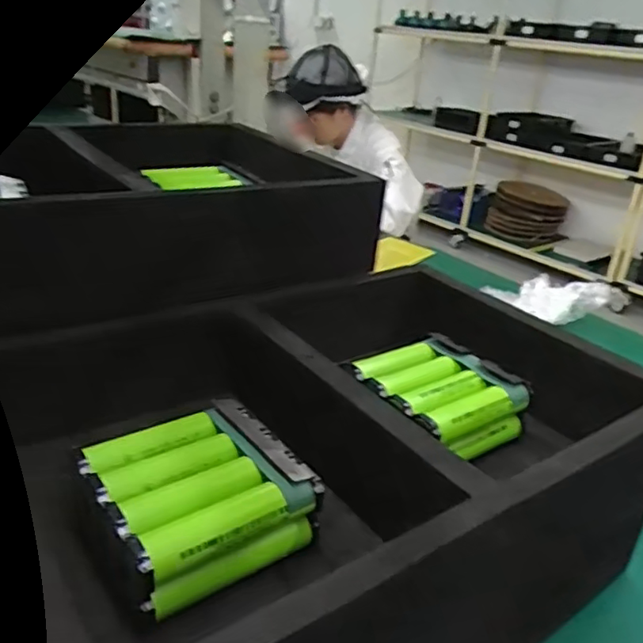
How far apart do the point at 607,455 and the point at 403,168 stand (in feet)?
4.653

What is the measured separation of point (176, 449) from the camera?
0.484 m

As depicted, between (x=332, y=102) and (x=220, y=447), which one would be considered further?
(x=332, y=102)

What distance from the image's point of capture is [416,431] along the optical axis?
0.474m

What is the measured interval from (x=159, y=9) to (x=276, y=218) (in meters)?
0.440

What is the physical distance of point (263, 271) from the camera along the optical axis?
0.666 metres

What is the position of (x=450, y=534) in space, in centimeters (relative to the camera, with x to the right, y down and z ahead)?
(7.9, 13.1, 38.1)

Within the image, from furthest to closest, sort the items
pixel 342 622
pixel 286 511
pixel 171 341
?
pixel 171 341 > pixel 286 511 > pixel 342 622

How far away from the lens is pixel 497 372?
0.649 m

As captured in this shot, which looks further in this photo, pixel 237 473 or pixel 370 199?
pixel 370 199

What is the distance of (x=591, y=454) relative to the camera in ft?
1.549

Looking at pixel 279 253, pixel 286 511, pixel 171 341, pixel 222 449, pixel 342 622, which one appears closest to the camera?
pixel 342 622

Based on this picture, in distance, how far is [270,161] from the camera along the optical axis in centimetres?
80.7

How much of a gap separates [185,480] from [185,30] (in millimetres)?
673

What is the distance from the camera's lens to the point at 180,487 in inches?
17.78

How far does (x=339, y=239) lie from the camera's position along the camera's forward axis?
711 mm

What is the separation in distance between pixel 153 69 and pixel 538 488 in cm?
83.9

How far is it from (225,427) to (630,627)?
50.5 centimetres

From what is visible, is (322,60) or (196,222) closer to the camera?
(196,222)

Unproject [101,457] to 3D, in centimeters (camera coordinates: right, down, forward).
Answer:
(-16.3, 10.1, 46.2)

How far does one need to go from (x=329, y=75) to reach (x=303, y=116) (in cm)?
12.4

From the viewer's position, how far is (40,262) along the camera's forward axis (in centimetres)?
57.8

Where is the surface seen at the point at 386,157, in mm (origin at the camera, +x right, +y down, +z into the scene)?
(181, -461, 1743)
